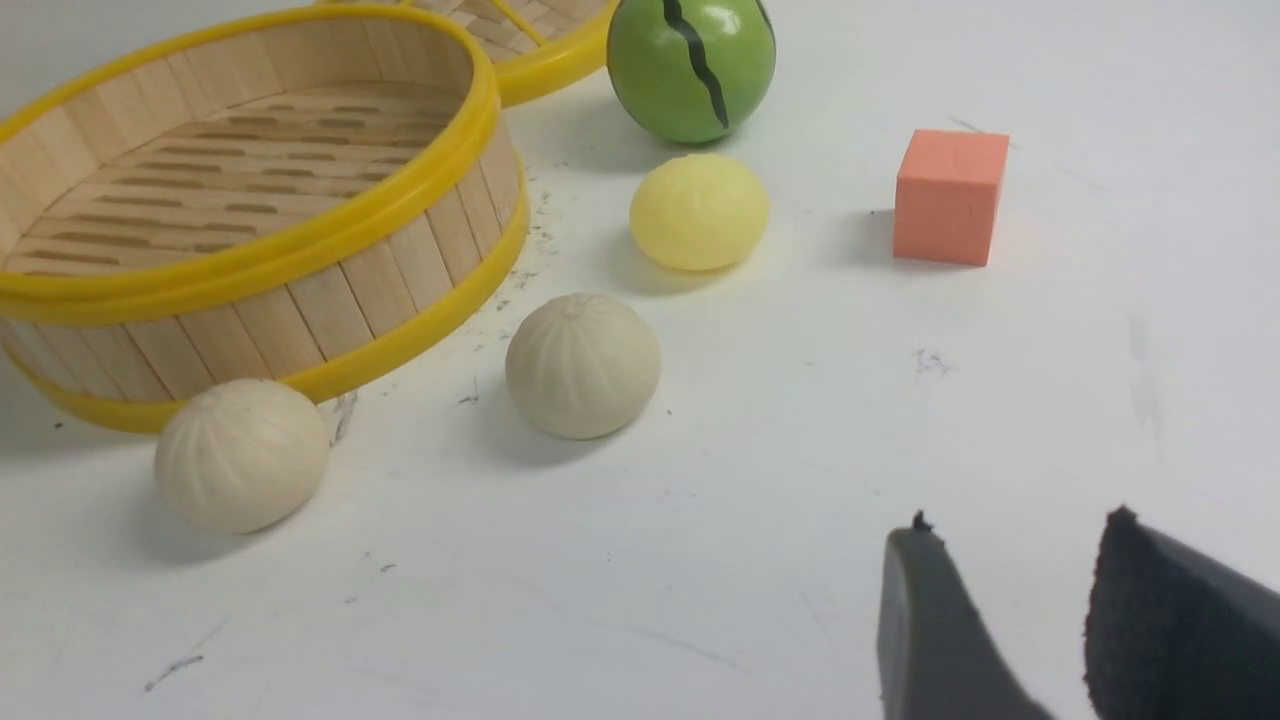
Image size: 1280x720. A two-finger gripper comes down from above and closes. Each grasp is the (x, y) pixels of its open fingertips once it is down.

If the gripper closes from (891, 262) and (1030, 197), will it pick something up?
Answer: Yes

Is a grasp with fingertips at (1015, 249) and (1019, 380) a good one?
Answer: No

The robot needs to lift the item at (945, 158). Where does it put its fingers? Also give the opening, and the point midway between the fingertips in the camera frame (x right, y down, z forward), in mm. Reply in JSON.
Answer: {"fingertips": [[872, 211], [1028, 226]], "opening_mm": 57, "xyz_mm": [109, -59, 343]}

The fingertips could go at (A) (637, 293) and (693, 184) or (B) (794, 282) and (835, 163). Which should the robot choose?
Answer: A

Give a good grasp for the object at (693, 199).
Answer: [[596, 244], [811, 229]]

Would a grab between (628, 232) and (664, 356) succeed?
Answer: No

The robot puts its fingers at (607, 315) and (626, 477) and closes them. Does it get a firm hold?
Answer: Yes

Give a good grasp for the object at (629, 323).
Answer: [[467, 422], [714, 376]]

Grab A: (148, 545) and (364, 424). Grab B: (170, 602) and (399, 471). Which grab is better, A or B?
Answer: A

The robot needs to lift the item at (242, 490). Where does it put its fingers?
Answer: [[144, 559], [368, 411]]

